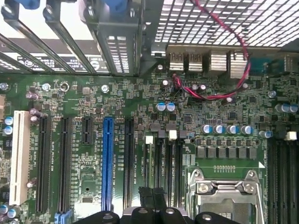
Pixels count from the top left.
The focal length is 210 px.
Query: Point x=135, y=146 is how far from the camera?
Result: approximately 0.210 m
Query: Give me the direct distance from the CPU socket @ x=223, y=190 to point x=135, y=146.
Result: approximately 0.096 m
Query: If I'm looking through this camera, how far away is the CPU socket @ x=223, y=190?
Result: approximately 0.207 m
Query: What depth would a depth sensor at the camera report for point x=245, y=139?
Result: approximately 0.219 m
